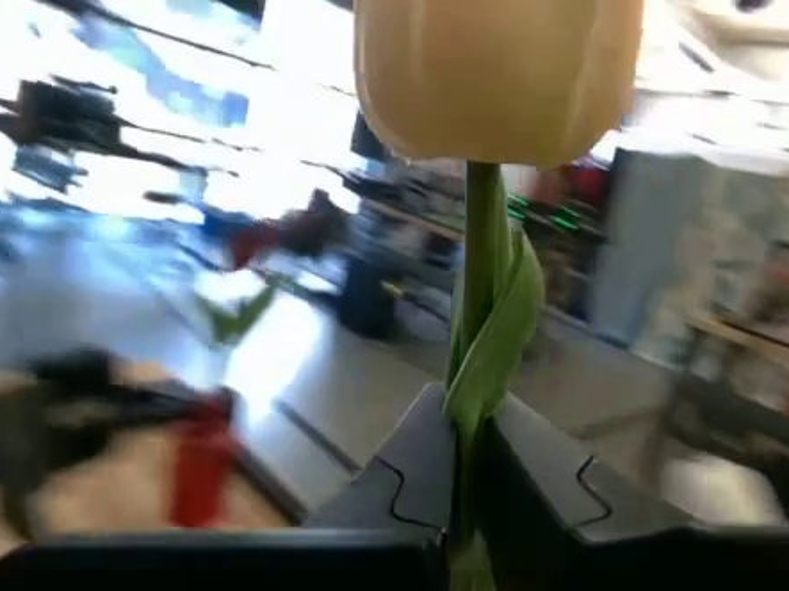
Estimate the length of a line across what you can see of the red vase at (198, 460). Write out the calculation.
Physical span ~ 4.9 cm
Endpoints: (177, 459), (232, 464)
Span in pixels = sqrt((232 - 177)**2 + (464 - 459)**2) = 55 px
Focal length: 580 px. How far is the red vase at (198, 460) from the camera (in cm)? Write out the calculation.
Distance = focal length * physical span / span in pixels = 580 * 4.9 / 55 = 51.7 cm
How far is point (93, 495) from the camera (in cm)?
55.5
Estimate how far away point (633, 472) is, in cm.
280.0
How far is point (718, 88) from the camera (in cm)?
476.8
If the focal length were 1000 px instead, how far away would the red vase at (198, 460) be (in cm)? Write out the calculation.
Distance = focal length * physical span / span in pixels = 1000 * 4.9 / 55 = 89.1 cm
